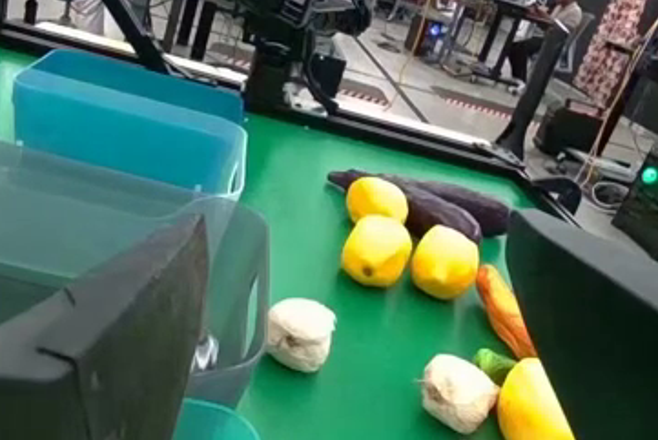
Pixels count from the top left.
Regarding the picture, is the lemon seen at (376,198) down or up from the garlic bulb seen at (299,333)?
Up.
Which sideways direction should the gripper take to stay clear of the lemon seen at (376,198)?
Left.
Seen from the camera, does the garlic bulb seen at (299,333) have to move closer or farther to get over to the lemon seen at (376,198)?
Farther.
